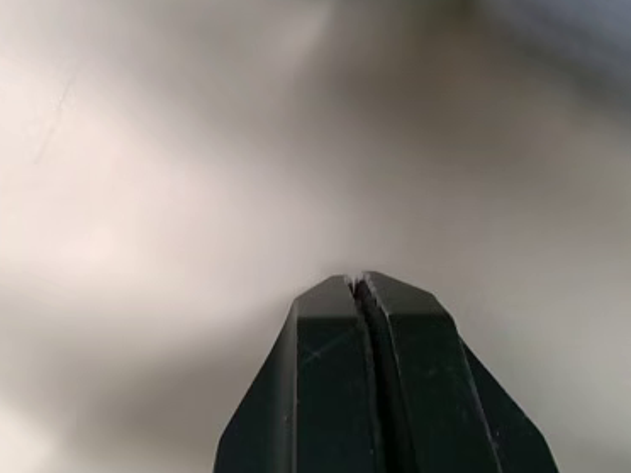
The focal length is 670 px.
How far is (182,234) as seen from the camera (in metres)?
0.106

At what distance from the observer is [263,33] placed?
0.368 feet

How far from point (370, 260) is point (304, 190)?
0.015m

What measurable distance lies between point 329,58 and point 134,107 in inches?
1.32

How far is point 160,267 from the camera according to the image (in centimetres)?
10.4

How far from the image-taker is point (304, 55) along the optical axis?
0.366 ft

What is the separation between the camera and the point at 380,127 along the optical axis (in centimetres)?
10.9

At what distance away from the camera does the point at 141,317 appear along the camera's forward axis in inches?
4.02

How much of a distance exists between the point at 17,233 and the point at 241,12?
5.2 cm

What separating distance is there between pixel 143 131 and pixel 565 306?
0.072 metres

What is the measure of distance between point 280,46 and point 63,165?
4.1 cm

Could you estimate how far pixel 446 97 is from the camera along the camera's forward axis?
10.9cm

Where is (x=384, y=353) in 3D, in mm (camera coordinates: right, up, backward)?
(7, -12, -71)

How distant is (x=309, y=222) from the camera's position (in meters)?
0.106

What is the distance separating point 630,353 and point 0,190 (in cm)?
10.2

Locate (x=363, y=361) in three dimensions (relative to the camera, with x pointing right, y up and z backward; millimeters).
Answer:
(5, -13, -69)

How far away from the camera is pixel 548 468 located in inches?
2.43

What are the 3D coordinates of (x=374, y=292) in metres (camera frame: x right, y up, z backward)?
(0.008, -0.007, -0.090)
